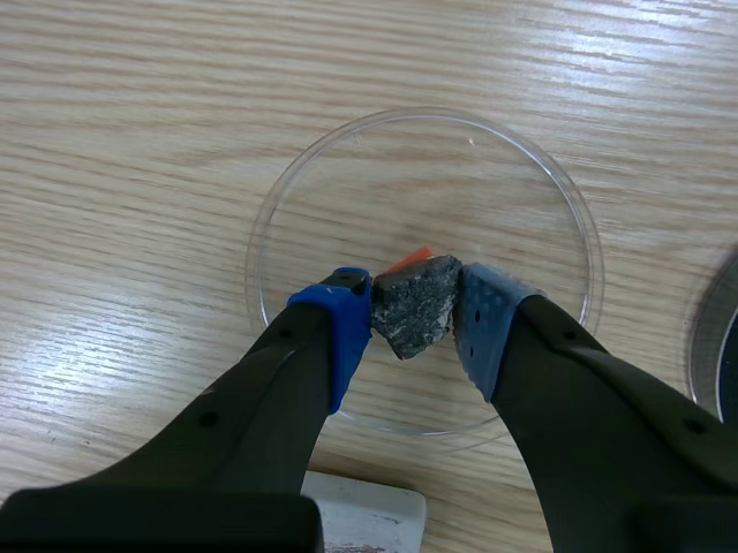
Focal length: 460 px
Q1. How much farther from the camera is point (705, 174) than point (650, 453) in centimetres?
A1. 4.4cm.

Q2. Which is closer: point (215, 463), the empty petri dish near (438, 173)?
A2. Point (215, 463).

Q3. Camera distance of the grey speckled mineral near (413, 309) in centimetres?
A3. 13.1cm.

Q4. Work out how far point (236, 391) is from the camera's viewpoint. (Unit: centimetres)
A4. 8.0cm.

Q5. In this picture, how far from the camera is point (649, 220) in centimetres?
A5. 11.6cm.

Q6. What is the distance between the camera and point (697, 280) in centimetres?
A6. 11.7cm.

